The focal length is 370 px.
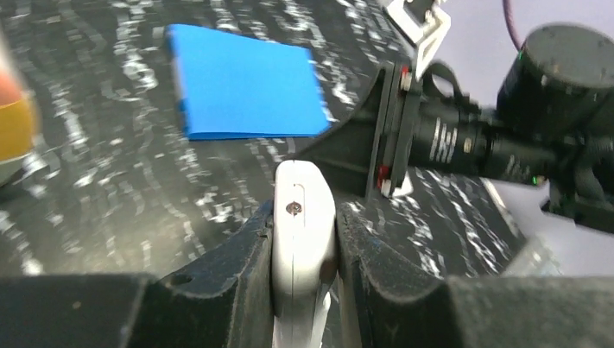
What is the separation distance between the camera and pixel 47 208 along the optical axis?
373 millimetres

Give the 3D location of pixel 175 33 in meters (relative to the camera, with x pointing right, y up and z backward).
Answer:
(-0.173, 0.186, -0.489)

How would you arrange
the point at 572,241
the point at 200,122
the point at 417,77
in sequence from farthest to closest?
the point at 572,241 → the point at 200,122 → the point at 417,77

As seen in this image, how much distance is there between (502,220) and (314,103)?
46.5cm

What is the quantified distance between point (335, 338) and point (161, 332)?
486 mm

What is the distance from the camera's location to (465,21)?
739 mm

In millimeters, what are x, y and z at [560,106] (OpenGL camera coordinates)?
(152, 40, -218)

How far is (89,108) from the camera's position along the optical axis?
0.423m

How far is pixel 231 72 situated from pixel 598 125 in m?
0.423

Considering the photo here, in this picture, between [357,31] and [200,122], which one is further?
[357,31]

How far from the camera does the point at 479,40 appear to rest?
0.732 metres

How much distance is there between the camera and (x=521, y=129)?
0.815ft

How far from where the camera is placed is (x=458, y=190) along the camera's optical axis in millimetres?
710

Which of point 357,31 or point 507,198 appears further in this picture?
point 507,198

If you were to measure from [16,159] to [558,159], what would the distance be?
0.412 meters

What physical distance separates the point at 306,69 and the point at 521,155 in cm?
40.9

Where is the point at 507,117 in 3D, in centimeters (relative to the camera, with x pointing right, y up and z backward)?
(13.8, 3.9, -25.2)

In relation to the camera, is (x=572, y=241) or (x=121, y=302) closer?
(x=121, y=302)

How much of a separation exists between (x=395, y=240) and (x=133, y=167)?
39.1 centimetres

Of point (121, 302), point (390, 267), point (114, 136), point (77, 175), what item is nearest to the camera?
point (121, 302)

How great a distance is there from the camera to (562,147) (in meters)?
0.254

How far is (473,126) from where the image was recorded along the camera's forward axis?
0.269 m

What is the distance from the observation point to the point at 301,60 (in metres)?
0.608
